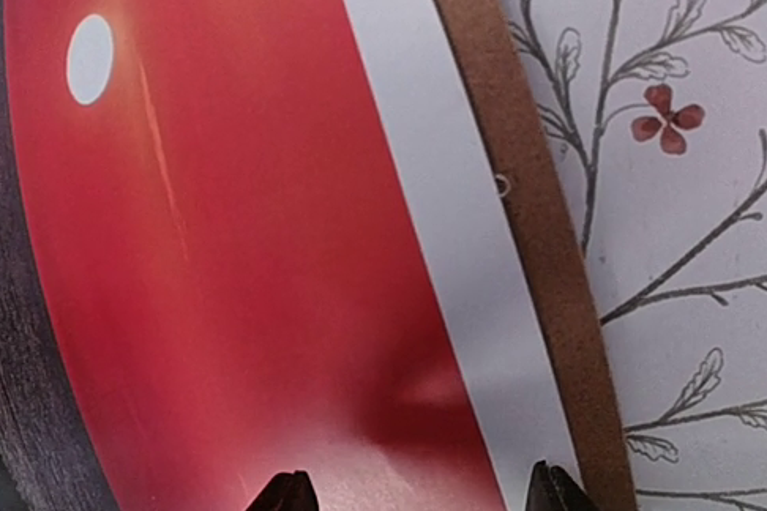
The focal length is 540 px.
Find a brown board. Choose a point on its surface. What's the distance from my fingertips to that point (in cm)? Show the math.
Where the fingertips would meet: at (417, 495), depth ≈ 9.3 cm
Brown board: at (518, 208), depth ≈ 9.3 cm
Forward = object depth - fingertip depth = 9.3 - 9.3 = 0.0 cm
Right of the fingertips ≈ 1.8 cm
Down from the fingertips ≈ -5.4 cm
Straight-line distance = sqrt(forward^2 + right^2 + down^2) = sqrt(0.0^2 + 1.8^2 + (-5.4)^2) = 5.7 cm
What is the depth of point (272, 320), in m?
0.113
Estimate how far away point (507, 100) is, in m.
0.092
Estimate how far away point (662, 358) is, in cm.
8.8
